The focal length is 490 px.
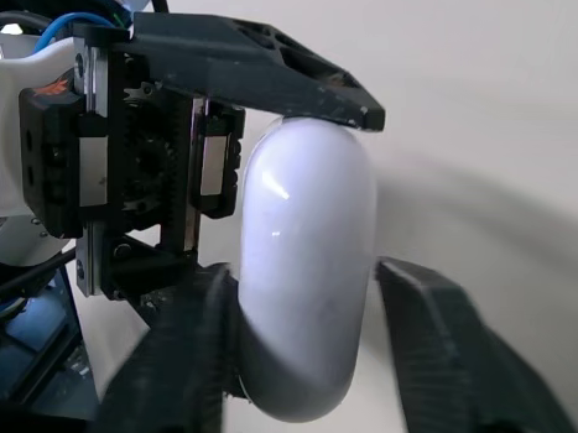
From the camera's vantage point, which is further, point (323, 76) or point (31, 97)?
point (31, 97)

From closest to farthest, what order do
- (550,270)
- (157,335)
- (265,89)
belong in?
(157,335)
(265,89)
(550,270)

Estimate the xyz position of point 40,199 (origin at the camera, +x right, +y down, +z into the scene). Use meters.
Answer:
(-0.071, -0.005, 0.134)

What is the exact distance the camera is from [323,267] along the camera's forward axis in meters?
0.074

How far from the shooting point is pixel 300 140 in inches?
3.05

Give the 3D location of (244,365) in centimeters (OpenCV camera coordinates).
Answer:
(-0.8, 2.5, 8.1)

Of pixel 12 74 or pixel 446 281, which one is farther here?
pixel 12 74

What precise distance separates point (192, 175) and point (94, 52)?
4.6cm

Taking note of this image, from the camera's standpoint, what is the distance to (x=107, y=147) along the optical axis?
13.0 cm

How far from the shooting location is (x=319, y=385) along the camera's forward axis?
78 mm

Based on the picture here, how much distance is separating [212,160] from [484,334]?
0.344 ft

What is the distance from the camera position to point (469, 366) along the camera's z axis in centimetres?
6.5

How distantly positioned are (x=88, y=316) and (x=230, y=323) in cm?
31.6

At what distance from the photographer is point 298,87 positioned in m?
0.088

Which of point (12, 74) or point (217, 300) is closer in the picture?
point (217, 300)

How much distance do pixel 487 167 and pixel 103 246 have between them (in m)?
0.155

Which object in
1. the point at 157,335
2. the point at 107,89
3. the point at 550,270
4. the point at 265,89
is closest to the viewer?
the point at 157,335

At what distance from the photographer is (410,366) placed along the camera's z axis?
0.079m

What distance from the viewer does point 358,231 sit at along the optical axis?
0.078 metres

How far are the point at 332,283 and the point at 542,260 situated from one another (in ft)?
0.425

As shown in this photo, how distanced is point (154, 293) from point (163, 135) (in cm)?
4.9

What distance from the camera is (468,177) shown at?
209mm

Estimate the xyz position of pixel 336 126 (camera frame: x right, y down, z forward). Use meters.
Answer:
(0.008, -0.015, 0.081)
